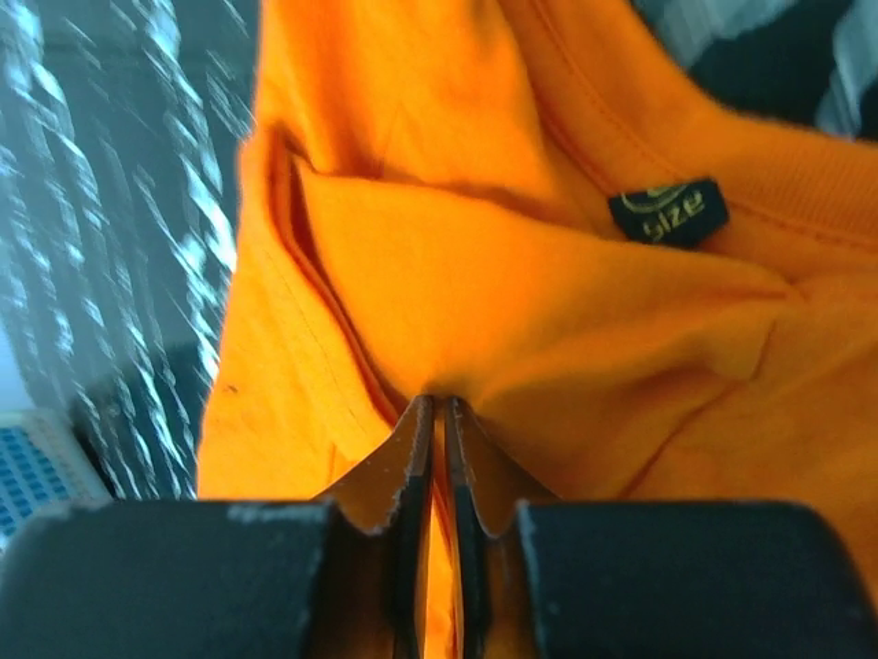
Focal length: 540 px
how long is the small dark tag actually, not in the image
0.019 m or so.

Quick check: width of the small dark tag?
It's about 0.011 m across.

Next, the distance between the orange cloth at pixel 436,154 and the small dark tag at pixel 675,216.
Close to 0.053 m.

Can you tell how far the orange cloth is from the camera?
That's 0.120 m.

